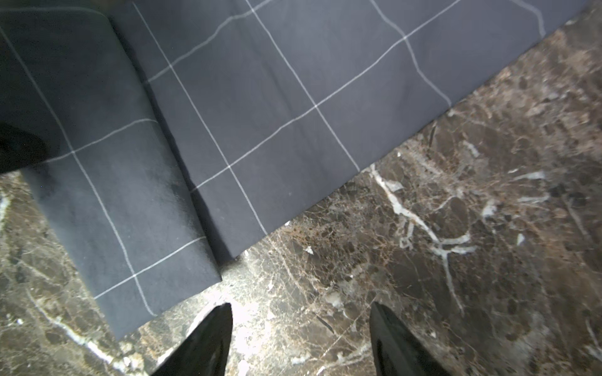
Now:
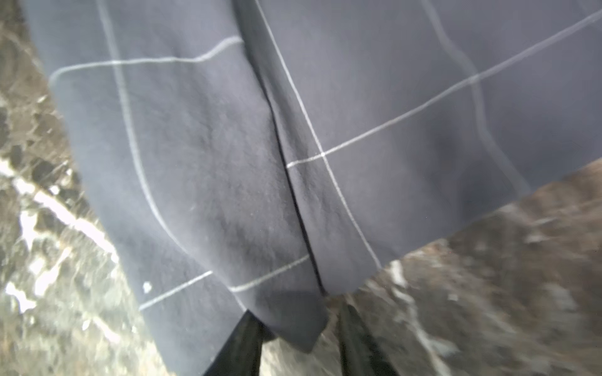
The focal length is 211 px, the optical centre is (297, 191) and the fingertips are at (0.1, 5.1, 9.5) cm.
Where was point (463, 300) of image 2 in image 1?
[405, 155]
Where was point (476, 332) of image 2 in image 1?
[415, 175]
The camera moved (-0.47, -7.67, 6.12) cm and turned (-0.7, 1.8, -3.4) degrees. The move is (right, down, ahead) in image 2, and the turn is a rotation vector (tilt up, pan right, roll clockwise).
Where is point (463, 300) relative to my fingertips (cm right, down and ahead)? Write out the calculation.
Same point in image 1: (405, 155)
Lens distortion: small
Corrected for the turn = (405, 155) rotated by (0.7, -1.8, 3.4) degrees = (399, 159)
Shift in y = 159 - 300 = -141 px
Pixels from centre = 159 - 191 = -32 px
Depth = (focal length * move down - pixels from centre * move ahead) / shift = (211 * (-7.67) - (-32) * 6.12) / (-141) = (-1618.37 - (-195.84)) / (-141) = -1422.53 / (-141) = 10.1 cm
Right of the camera ≈ 8.0 cm
Down from the camera ≈ 4.9 cm
From the fingertips = (right, down, depth) - fingertips = (8.0, 4.9, 10.1) - (0.1, 5.1, 9.5) = (7.9, -0.2, 0.6) cm
Between the fingers? no
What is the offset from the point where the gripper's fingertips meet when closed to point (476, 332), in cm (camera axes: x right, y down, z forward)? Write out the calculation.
Same point in image 1: (415, 175)
Lens distortion: small
Corrected for the turn = (415, 175) rotated by (0.7, -1.8, 3.4) degrees = (407, 179)
Shift in y = 179 - 332 = -153 px
Pixels from centre = 179 - 191 = -12 px
Depth = (focal length * move down - pixels from centre * move ahead) / shift = (211 * (-7.67) - (-12) * 6.12) / (-153) = (-1618.37 - (-73.44)) / (-153) = -1544.93 / (-153) = 10.1 cm
Right of the camera ≈ 8.6 cm
Down from the camera ≈ 6.3 cm
From the fingertips = (right, down, depth) - fingertips = (8.6, 6.3, 10.1) - (0.1, 5.1, 9.5) = (8.5, 1.2, 0.6) cm
Between the fingers? no
